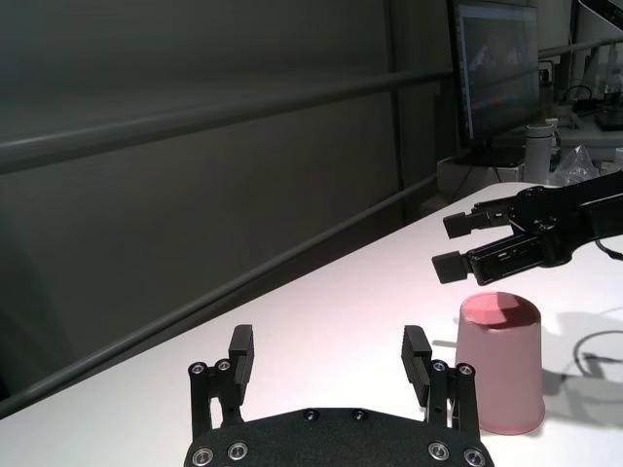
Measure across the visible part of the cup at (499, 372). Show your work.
Real span ≈ 10.1 cm
Edge pixels: (496, 292), (502, 434)
Span in pixels = sqrt((502 - 496)^2 + (434 - 292)^2) = 142 px
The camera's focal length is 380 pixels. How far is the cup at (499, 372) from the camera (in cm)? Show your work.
Distance from the camera = focal length * real span / span in pixels = 380 * 10.1 / 142 = 27.0 cm
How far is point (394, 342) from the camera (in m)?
0.38
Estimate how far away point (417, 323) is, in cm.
40.4
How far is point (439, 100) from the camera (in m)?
1.30
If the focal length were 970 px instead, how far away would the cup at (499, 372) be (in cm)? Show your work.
Distance from the camera = focal length * real span / span in pixels = 970 * 10.1 / 142 = 69.0 cm
